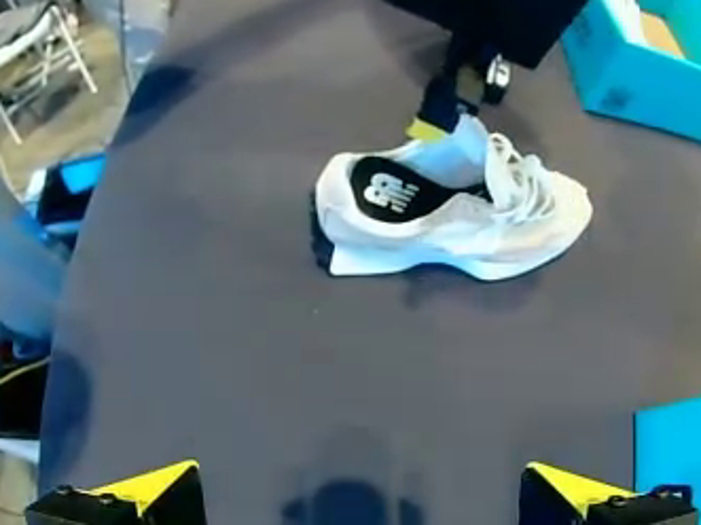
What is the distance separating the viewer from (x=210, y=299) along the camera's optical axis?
44.3cm

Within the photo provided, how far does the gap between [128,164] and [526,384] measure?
536 millimetres

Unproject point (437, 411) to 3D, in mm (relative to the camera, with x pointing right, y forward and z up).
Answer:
(81, 393, -138)

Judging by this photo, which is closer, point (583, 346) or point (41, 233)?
point (583, 346)

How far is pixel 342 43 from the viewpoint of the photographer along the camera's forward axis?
23.41 inches

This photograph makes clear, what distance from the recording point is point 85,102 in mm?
1629

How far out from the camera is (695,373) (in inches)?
15.46

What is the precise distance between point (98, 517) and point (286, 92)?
0.562 m

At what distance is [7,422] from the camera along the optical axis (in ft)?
2.543

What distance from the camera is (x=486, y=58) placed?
220 millimetres

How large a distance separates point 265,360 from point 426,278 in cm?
18.0

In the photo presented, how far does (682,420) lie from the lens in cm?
29.7

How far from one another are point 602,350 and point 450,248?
202 millimetres

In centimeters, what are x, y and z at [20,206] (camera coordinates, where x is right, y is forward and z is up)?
(-64.1, 69.0, 12.7)

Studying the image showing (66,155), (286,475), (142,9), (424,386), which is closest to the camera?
(286,475)

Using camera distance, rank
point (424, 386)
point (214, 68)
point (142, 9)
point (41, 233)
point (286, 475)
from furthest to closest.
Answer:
1. point (142, 9)
2. point (41, 233)
3. point (214, 68)
4. point (424, 386)
5. point (286, 475)

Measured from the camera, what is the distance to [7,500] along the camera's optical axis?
1001 mm

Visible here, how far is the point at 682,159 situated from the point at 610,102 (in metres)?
0.147

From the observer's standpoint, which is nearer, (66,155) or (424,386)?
(424,386)

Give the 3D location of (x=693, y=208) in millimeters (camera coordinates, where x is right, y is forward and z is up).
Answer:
(472, 482, 89)

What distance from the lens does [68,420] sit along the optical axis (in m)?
0.390

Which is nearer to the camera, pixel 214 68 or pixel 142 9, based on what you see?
pixel 214 68

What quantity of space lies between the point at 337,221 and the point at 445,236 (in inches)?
3.72
